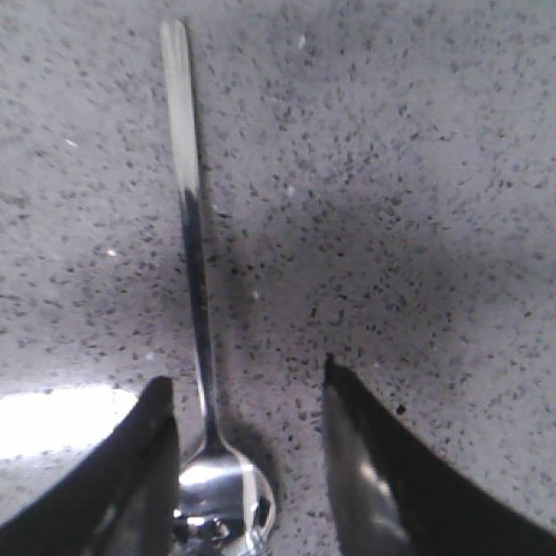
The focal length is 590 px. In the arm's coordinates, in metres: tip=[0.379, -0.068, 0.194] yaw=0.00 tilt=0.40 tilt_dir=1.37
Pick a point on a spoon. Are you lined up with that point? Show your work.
Spoon: at (226, 510)
Where the gripper would land: (232, 357)
Offset right in the image ≈ -0.003 m
Offset up in the image ≈ -0.051 m
Image right, in the arm's axes = (cos(yaw), sin(yaw)) = (cos(0.00), sin(0.00)) = (1.000, 0.000)
Image up, in the arm's axes = (-sin(yaw), cos(yaw)) = (0.000, 1.000)
Move = offset right * image right + offset up * image up = -0.003 * (1.000, 0.000) + (-0.051) * (0.000, 1.000) = (-0.003, -0.051) m
Goal = tip + move = (0.379, -0.068) + (-0.003, -0.051) = (0.376, -0.119) m
Length of the move = sqrt((-0.003)^2 + (-0.051)^2) = 0.051 m
Lined up (within 0.02 m)? 0.051 >= 0.02, so no
